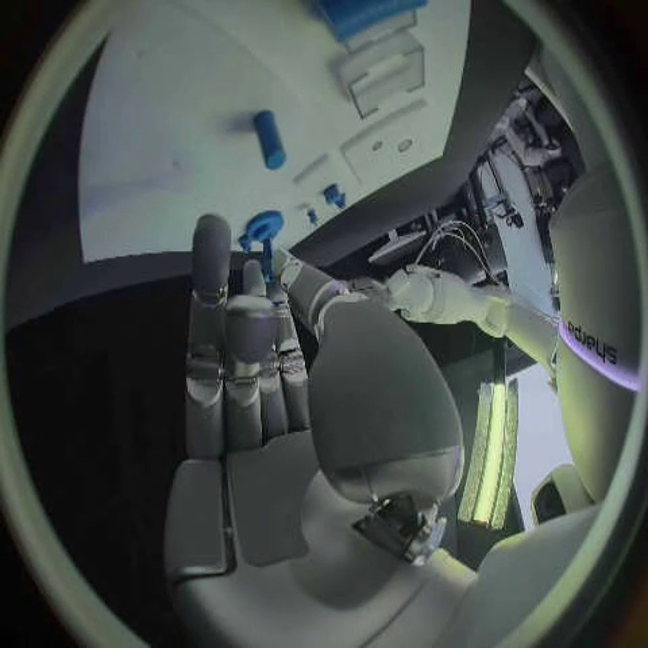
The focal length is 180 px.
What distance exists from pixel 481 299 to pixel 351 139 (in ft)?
1.594

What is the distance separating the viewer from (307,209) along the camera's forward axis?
0.287 meters

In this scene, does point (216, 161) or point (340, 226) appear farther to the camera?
point (340, 226)

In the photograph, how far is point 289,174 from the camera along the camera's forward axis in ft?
0.620

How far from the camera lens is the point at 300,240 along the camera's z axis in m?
0.407

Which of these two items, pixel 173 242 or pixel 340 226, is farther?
pixel 340 226

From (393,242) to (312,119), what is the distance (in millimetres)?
1565

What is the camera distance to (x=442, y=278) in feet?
1.252

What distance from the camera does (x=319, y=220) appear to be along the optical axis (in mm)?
345

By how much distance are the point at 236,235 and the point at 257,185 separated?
0.095 metres

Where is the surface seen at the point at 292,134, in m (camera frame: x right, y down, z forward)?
(-0.027, -0.143, 0.136)

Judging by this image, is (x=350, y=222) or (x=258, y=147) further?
(x=350, y=222)

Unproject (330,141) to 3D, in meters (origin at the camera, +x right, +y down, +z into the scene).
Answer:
(0.010, -0.158, 0.159)

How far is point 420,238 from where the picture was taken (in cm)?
153.2

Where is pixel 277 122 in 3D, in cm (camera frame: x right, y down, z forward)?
(-3.7, -13.8, 11.7)

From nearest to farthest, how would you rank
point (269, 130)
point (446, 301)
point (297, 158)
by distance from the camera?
point (269, 130) → point (297, 158) → point (446, 301)

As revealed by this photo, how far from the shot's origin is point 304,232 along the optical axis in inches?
14.66

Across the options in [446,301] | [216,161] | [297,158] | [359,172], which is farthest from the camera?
[446,301]

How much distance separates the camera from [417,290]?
367 mm

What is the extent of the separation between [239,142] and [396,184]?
12.19 inches

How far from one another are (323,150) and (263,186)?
0.255ft

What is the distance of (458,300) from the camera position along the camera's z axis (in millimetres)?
383

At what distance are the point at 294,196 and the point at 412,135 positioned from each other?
0.595 ft
